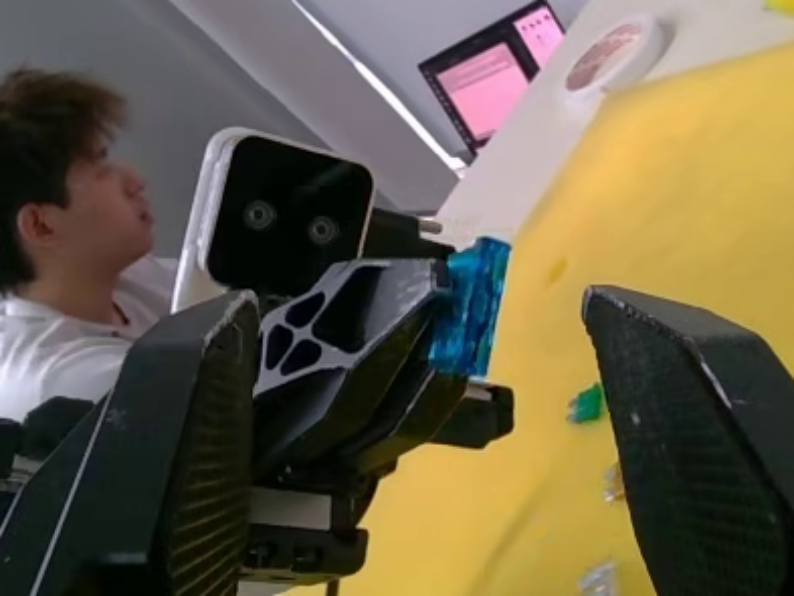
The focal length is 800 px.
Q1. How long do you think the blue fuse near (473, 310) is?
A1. 20 mm

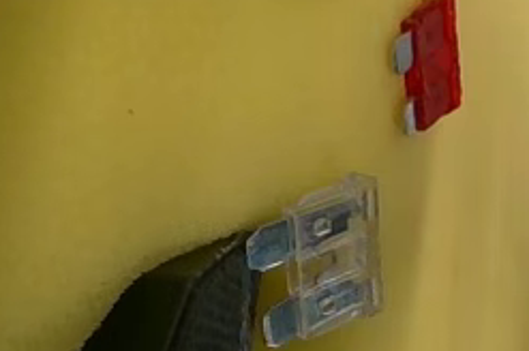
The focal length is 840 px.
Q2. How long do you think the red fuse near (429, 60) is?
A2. 20 mm

